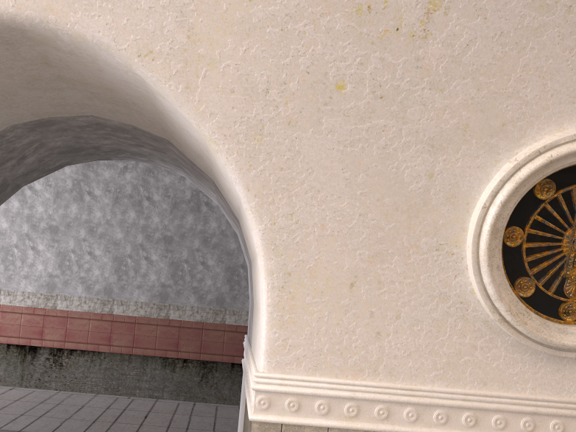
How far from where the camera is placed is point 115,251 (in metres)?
11.4

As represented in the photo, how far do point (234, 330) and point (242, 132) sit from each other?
8617 millimetres

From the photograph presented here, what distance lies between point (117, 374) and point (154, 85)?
9161 mm

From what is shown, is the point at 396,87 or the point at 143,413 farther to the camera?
the point at 143,413

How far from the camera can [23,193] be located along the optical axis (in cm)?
1091

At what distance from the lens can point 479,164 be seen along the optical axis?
3.43 meters

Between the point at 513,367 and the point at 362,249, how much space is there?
106 centimetres

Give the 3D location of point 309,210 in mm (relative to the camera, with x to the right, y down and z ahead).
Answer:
(111, -30, 3455)

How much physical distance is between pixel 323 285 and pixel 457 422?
1.04 meters

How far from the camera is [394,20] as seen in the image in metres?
3.11

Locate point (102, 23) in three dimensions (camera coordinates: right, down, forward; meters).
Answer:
(-0.88, -0.91, 3.08)

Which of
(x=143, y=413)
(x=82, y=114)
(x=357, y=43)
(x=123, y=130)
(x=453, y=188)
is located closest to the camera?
(x=357, y=43)

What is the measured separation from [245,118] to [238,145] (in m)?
0.14

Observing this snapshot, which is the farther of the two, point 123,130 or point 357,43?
point 123,130

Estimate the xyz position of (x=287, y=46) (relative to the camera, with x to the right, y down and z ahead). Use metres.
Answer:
(-0.01, -0.81, 3.15)

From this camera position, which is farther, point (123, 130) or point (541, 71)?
point (123, 130)

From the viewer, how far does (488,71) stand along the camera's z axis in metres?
3.24

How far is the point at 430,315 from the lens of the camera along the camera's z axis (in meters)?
3.57

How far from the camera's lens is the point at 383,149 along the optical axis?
3387 mm

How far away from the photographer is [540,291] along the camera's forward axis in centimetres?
394

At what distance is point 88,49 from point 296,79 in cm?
106

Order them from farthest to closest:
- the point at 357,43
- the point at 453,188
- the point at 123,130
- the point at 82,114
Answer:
1. the point at 123,130
2. the point at 82,114
3. the point at 453,188
4. the point at 357,43

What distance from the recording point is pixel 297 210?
345cm
